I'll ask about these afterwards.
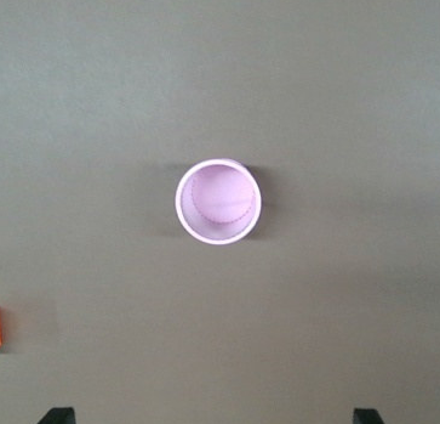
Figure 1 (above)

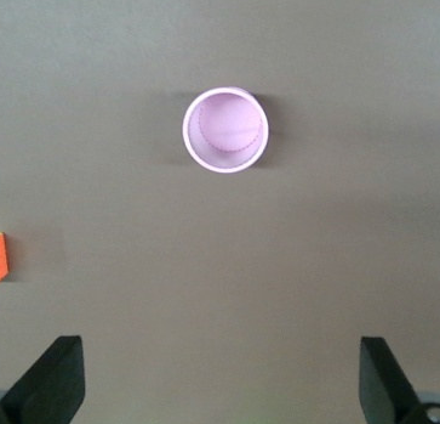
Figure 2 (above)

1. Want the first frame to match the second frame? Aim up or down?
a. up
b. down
b.
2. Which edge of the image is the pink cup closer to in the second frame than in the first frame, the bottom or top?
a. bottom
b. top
b.
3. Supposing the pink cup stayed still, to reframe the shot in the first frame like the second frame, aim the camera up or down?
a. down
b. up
a.
